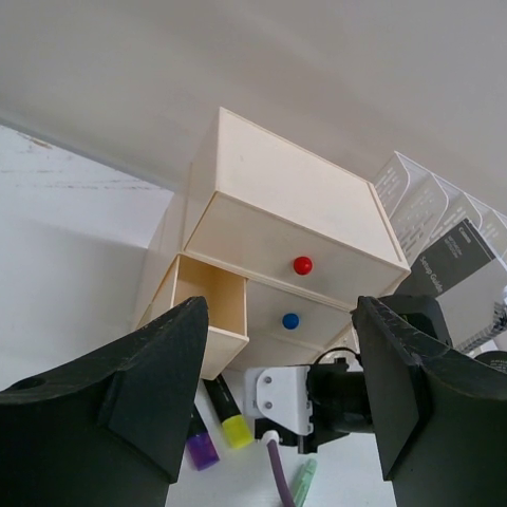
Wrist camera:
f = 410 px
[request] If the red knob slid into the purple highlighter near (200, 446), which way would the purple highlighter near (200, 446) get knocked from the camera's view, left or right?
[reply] left
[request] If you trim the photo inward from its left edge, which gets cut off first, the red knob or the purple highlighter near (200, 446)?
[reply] the purple highlighter
